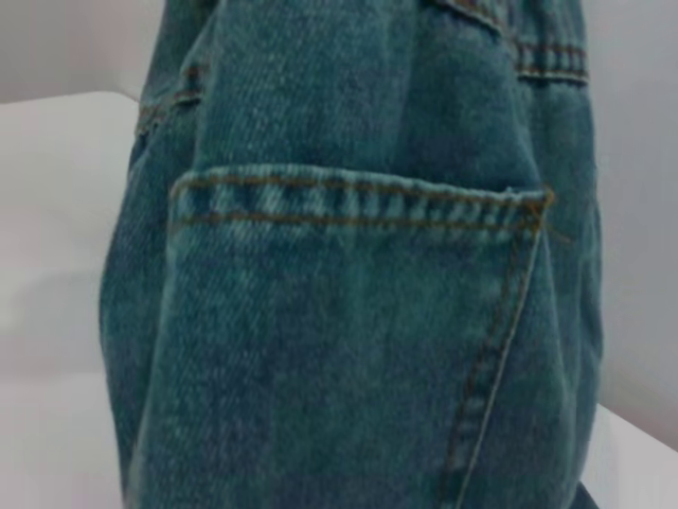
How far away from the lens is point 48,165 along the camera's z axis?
54.7 cm

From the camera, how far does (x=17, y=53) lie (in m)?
0.883

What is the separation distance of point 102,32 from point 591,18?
1.896 ft

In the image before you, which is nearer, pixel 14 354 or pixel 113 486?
pixel 113 486

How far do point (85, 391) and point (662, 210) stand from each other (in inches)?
11.72

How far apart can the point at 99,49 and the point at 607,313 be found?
631mm

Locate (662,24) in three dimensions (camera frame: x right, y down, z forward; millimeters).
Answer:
(142, -104, 291)

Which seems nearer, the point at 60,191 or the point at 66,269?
the point at 66,269

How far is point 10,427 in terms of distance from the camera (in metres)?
0.298

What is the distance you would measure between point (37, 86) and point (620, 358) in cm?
82.8

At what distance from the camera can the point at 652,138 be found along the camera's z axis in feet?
1.014

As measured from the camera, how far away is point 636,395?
1.166 feet

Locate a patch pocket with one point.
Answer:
(350, 203)

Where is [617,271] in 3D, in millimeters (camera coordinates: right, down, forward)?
(143, 9, 343)

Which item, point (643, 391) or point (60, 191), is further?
point (60, 191)

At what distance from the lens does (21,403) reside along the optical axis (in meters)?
0.312

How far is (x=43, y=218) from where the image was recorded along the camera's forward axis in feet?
1.536

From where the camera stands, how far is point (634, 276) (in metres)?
0.336
